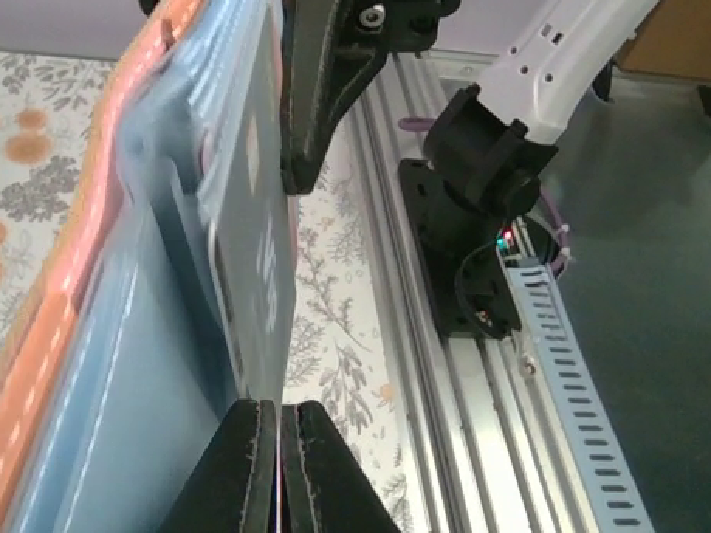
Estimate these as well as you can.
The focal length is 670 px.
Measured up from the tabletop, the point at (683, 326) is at 0 centimetres.
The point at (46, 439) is 38 centimetres above the tabletop.
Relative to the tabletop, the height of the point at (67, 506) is 37 centimetres.
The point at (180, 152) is 38 centimetres above the tabletop.
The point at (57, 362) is 38 centimetres above the tabletop.
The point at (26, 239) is 0 centimetres above the tabletop.
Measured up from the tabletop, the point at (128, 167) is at 38 centimetres.
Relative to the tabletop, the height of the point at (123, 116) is 39 centimetres.
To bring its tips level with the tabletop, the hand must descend 34 centimetres.
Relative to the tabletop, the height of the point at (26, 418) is 38 centimetres.
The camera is 44 centimetres above the tabletop.
